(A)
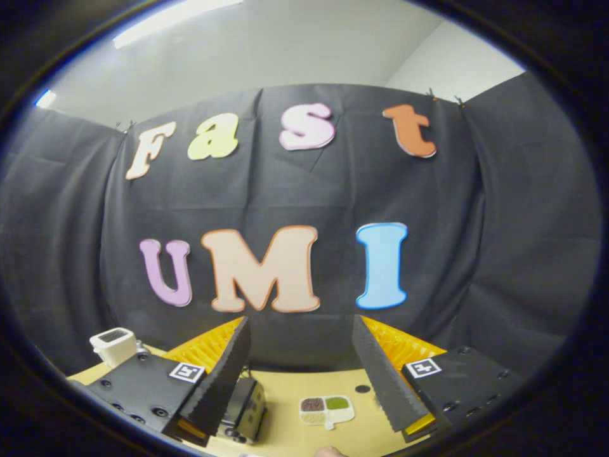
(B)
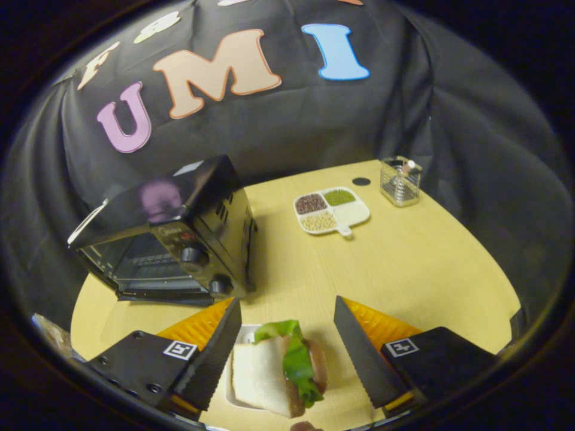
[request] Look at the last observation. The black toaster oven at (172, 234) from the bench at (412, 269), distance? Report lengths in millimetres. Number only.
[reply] 347
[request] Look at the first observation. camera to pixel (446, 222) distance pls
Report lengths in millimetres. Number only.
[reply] 608
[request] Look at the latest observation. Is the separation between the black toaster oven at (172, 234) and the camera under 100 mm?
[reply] no
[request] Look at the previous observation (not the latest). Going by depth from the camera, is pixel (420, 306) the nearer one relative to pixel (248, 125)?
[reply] yes
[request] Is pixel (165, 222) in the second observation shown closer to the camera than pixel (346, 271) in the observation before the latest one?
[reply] yes
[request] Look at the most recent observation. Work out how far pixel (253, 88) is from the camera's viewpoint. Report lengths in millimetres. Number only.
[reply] 458
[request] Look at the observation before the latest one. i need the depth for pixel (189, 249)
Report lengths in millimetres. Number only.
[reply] 660
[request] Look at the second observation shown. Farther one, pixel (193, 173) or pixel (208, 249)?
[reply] pixel (193, 173)
